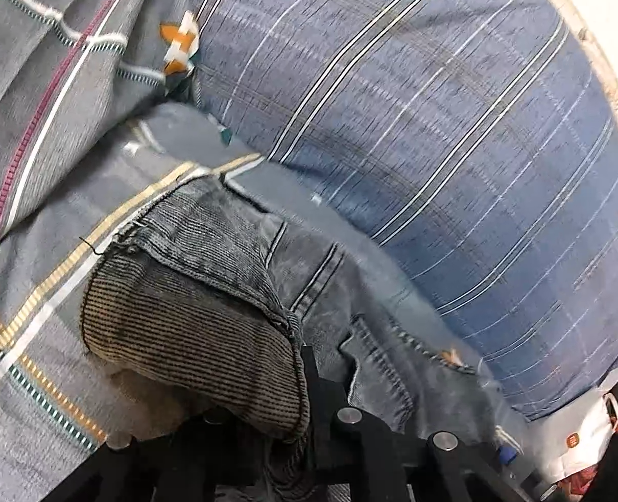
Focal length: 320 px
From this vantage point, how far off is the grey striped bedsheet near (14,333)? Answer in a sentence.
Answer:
The camera is separated from the grey striped bedsheet near (14,333) by 10.9 centimetres.
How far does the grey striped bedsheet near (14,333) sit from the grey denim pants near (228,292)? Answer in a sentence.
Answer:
A straight line from the grey denim pants near (228,292) to the grey striped bedsheet near (14,333) would be 13.9 centimetres long.
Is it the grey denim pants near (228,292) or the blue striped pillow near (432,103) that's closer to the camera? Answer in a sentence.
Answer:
In the comparison between the grey denim pants near (228,292) and the blue striped pillow near (432,103), the closer to the camera is the grey denim pants.
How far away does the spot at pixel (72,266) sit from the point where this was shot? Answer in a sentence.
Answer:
The distance between the lens and the spot at pixel (72,266) is 15.1 centimetres.
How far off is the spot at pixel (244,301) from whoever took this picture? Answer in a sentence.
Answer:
From the lens, the spot at pixel (244,301) is about 9.6 centimetres away.
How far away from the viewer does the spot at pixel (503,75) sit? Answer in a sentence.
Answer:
The camera sees the spot at pixel (503,75) at a depth of 27.0 centimetres.
